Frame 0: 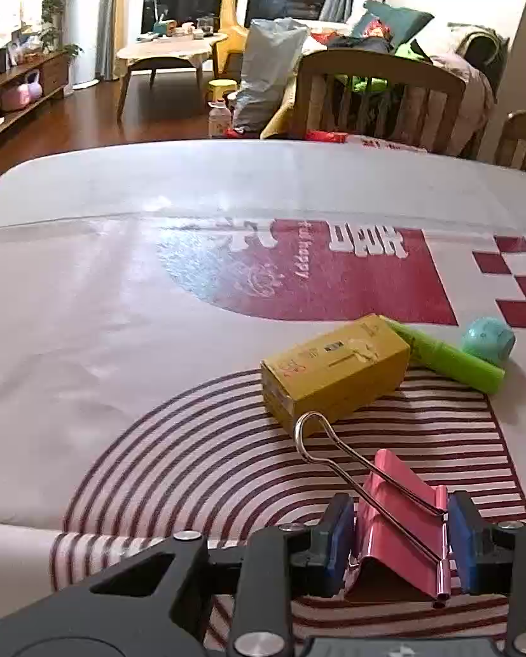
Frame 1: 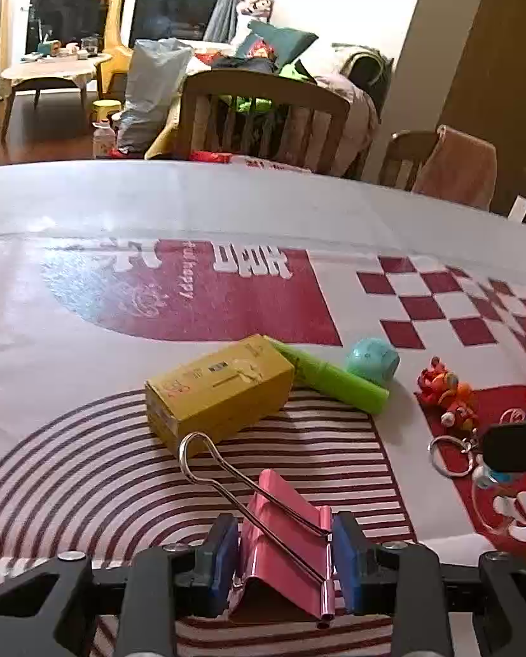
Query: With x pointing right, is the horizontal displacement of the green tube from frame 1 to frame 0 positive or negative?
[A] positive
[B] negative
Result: [A]
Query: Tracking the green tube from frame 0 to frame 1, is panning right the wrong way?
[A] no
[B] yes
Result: [B]
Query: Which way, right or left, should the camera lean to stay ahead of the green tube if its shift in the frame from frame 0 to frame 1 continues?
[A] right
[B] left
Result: [B]
